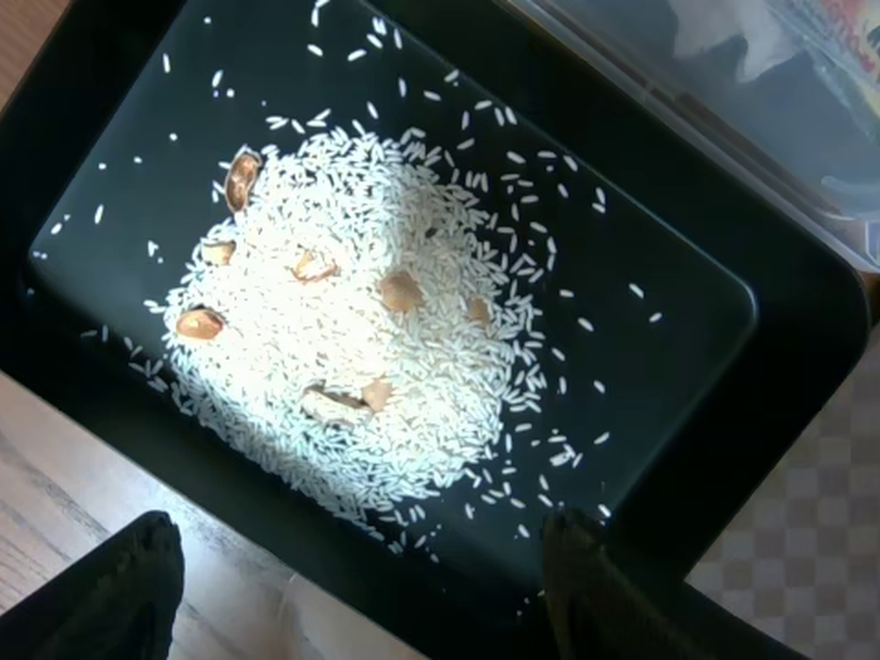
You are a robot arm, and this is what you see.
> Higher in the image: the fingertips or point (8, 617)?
the fingertips
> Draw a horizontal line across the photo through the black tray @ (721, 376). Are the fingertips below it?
yes
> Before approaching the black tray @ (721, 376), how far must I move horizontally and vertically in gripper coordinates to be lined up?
right 0.144 metres / down 0.046 metres
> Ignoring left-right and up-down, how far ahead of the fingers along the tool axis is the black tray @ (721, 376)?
0.131 metres
